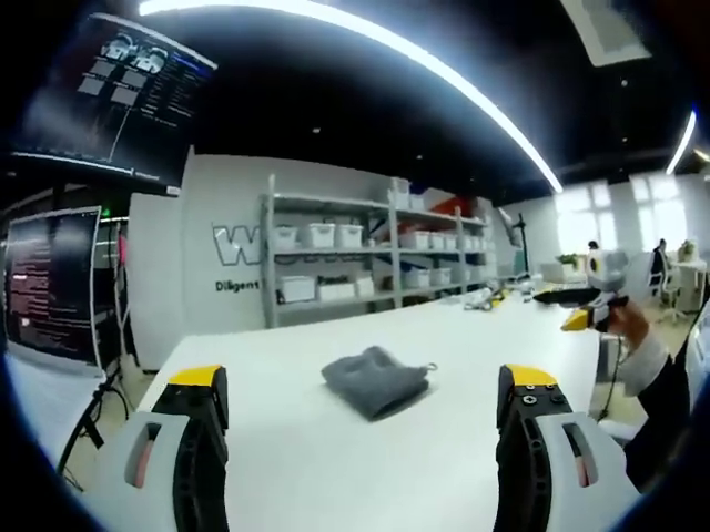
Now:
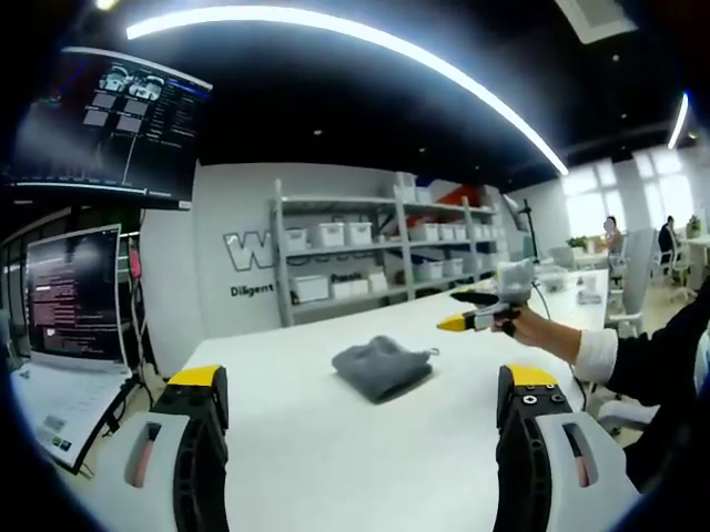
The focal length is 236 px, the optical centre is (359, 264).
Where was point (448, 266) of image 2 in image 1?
[436, 275]
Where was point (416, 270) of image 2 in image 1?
[404, 277]
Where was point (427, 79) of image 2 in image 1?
[432, 86]
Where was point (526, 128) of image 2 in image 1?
[525, 143]
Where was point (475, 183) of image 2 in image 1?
[468, 194]
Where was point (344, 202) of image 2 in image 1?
[337, 203]
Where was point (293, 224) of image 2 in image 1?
[283, 221]
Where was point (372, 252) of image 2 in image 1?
[361, 255]
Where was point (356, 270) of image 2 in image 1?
[344, 273]
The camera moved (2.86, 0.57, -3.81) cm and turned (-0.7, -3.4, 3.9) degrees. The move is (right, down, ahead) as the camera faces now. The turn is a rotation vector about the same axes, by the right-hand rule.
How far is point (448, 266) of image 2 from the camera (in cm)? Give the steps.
In image 1: (436, 275)
Lens distortion: small
Without the rotation = (436, 275) rotated by (0.7, 3.4, -3.9) degrees = (452, 266)
Parallax in x = 452 - 448 = 4 px, too small to triangulate
Depth ~ 350.0 cm
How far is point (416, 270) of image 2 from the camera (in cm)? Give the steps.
In image 1: (404, 277)
Lens distortion: small
Without the rotation = (404, 277) rotated by (0.7, 3.4, -3.9) degrees = (419, 271)
Parallax in x = 419 - 416 = 3 px, too small to triangulate
Depth ~ 346.9 cm
